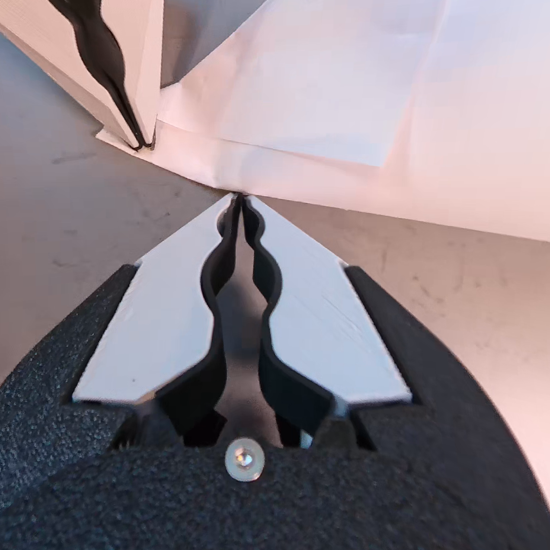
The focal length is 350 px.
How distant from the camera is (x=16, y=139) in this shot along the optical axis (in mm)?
142

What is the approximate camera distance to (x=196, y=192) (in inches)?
5.93

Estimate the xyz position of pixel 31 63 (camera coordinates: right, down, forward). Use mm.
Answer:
(-115, -100, 144)

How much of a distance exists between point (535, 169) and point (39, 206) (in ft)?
0.61

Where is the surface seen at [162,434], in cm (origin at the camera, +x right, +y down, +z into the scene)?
(-1.9, 2.6, 6.0)

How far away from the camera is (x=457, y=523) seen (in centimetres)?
5.2

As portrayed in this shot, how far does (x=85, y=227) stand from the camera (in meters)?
0.14

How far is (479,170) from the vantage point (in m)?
0.12

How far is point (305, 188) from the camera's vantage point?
14.9 cm

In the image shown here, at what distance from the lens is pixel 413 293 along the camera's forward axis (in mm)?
159

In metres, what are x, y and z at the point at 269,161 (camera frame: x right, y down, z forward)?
(-0.003, -0.051, 0.149)

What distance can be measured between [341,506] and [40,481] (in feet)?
0.14

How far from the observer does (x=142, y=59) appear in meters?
0.12

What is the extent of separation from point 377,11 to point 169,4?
0.10 m

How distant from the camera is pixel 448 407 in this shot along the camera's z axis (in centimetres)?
6.9
